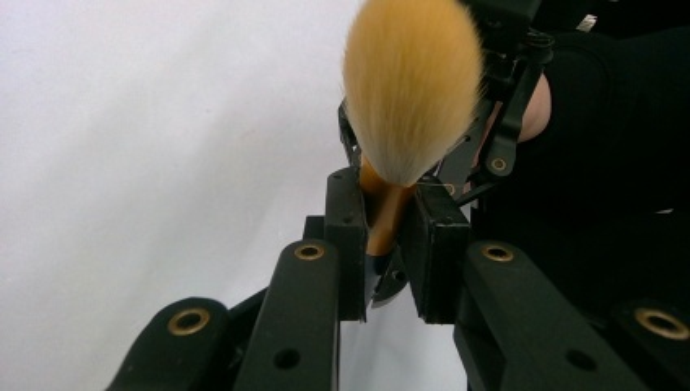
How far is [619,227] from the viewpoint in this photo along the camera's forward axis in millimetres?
299

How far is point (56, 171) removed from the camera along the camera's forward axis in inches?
7.96

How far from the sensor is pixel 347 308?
0.085 m

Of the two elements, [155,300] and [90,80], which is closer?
[155,300]

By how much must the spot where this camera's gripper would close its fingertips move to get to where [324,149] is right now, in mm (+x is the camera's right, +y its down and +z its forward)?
(-27, -40, 177)

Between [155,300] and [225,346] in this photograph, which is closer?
[225,346]

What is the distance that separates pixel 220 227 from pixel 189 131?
7.8 centimetres

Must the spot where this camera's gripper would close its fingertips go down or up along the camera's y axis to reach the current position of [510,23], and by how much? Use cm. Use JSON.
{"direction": "up", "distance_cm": 6.7}

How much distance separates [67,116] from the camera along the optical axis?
0.221 meters

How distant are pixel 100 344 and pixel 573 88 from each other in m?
0.321

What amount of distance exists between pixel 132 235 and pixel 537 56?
0.733ft

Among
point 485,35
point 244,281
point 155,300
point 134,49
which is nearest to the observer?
point 485,35

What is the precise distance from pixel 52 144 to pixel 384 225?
21.6cm

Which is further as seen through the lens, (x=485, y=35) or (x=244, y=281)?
(x=244, y=281)

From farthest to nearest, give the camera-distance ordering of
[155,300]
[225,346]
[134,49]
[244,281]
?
[134,49] > [244,281] > [155,300] > [225,346]

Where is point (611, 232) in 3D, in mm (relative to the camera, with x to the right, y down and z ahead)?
(227, 31, 300)

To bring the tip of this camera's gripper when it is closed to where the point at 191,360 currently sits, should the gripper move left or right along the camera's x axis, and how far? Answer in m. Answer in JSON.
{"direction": "left", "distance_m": 0.033}

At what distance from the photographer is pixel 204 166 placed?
0.240 meters

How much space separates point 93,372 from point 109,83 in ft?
0.610

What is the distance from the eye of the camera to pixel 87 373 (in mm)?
163

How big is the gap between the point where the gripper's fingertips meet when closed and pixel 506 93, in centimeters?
7.8

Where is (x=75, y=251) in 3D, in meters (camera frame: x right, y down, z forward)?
(-0.143, 0.030, 0.186)

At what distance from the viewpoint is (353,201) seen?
0.308ft

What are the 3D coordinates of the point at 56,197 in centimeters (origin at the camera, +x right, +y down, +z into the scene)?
(-16.1, 0.1, 19.5)

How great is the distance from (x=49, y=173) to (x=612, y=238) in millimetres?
409

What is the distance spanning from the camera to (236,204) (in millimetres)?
235

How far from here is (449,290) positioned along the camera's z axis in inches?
3.33
